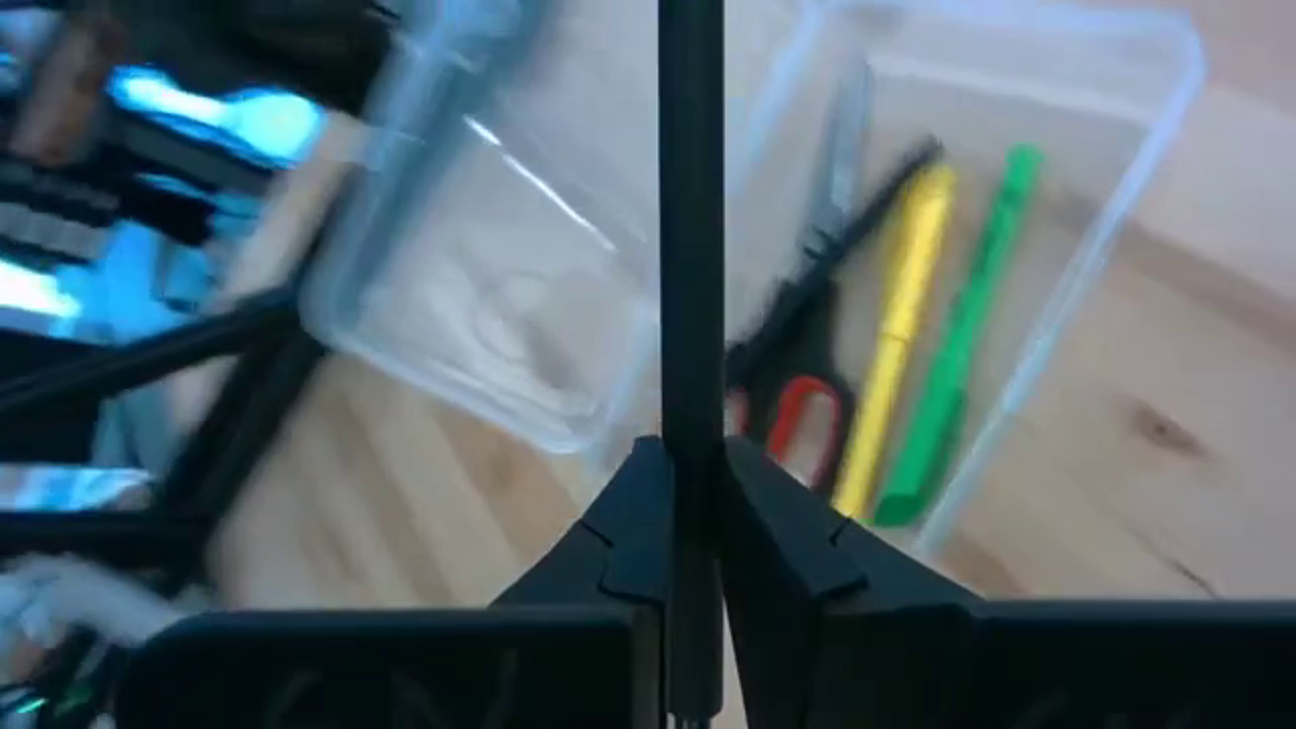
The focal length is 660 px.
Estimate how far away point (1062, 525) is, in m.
0.199
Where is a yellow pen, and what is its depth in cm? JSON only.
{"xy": [906, 304], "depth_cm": 22.8}
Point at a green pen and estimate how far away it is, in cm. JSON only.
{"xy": [962, 335], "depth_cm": 22.0}
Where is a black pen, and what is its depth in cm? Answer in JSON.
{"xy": [835, 252], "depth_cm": 24.8}
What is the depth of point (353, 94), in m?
0.364
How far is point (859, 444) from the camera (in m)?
0.229
